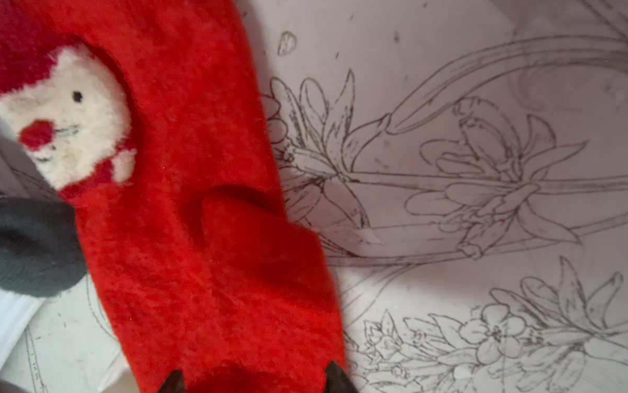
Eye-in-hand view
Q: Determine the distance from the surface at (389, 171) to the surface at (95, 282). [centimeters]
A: Around 10.7cm
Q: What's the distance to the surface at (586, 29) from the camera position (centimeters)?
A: Around 10.2cm
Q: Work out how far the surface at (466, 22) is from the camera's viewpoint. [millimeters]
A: Around 101mm
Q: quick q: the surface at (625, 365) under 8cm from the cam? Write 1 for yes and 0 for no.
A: 0
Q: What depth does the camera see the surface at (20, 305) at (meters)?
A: Around 0.122m
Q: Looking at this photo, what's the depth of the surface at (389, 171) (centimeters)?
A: Around 11.5cm
